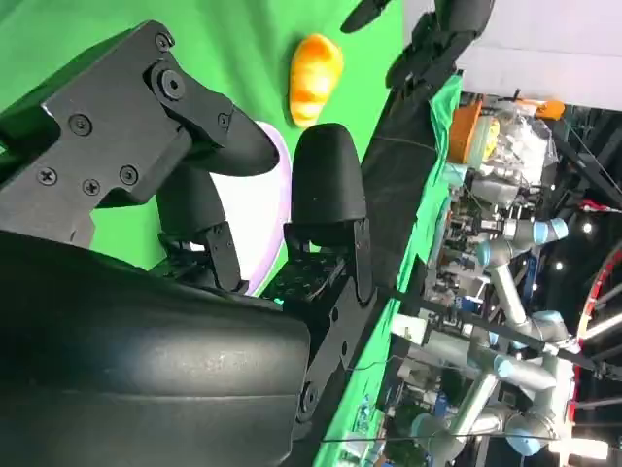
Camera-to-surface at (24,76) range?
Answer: Roughly 0.19 metres.
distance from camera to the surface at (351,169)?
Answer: Roughly 0.12 metres.
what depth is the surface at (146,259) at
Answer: Roughly 0.30 metres.
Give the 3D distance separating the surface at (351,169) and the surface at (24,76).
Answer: Roughly 0.19 metres.
